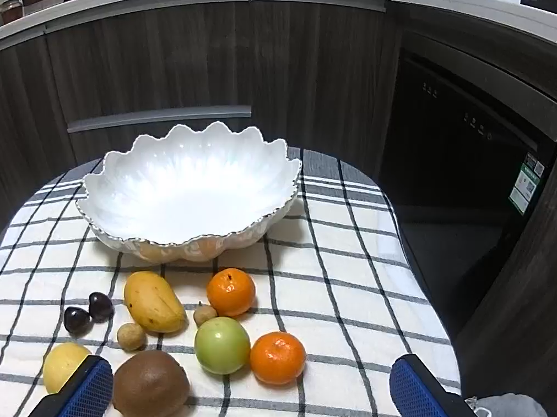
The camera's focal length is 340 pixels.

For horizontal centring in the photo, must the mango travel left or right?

Right.

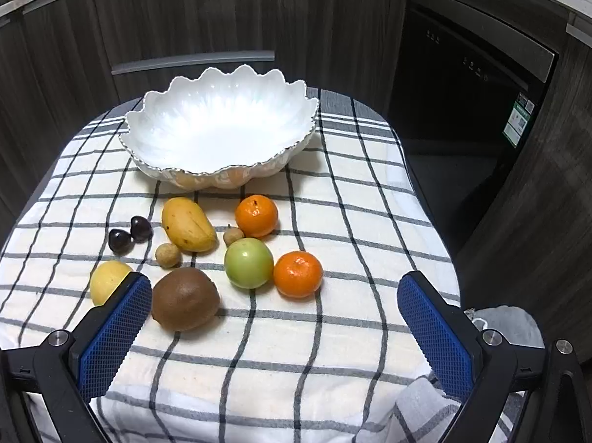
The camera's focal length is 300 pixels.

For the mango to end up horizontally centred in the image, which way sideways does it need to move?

Right.

